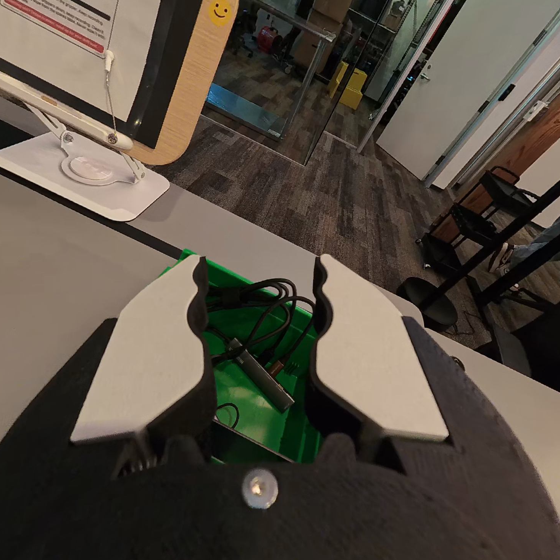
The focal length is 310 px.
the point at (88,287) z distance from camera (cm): 36.8
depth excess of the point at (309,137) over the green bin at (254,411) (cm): 303.3
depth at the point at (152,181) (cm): 54.9
